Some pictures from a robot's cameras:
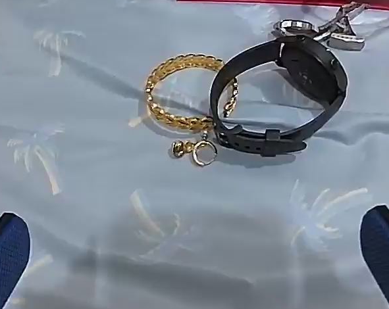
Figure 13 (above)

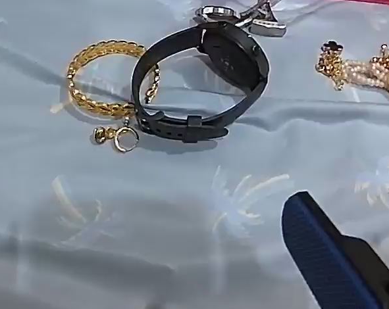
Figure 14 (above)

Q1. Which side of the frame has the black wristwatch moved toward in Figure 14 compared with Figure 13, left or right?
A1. left

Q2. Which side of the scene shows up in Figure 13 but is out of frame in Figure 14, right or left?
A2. left

